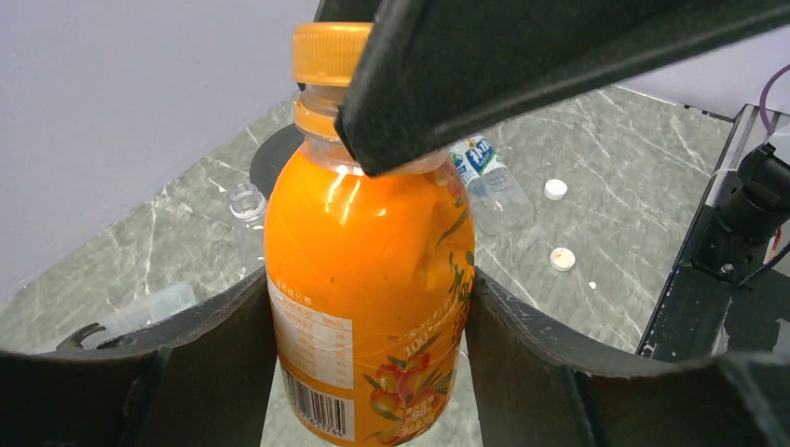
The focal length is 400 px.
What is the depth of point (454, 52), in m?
0.06
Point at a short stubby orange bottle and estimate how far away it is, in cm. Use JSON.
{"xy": [371, 237], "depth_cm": 9.2}
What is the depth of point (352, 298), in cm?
9.6
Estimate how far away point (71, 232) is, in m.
0.59
